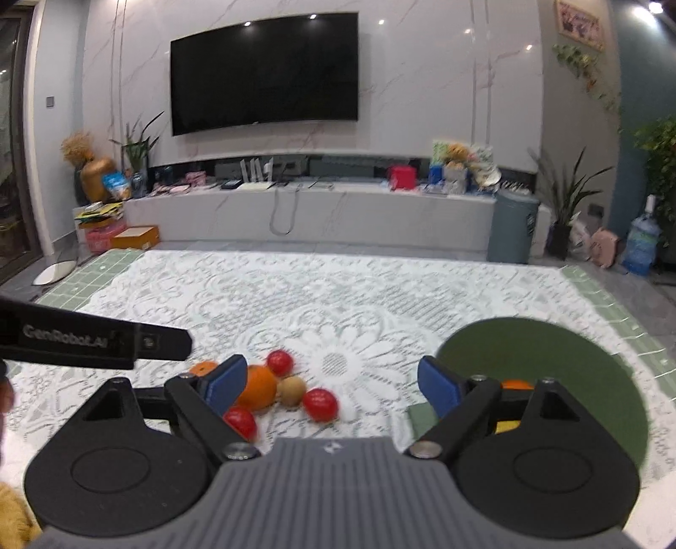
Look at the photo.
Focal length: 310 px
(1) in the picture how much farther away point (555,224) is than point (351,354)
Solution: approx. 4.2ft
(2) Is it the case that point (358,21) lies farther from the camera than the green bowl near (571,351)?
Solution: yep
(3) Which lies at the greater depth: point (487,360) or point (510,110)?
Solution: point (510,110)
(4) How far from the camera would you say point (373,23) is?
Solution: approx. 4.6ft
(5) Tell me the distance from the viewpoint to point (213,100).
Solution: approx. 5.3ft
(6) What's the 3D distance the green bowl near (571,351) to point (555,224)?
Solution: approx. 6.2ft
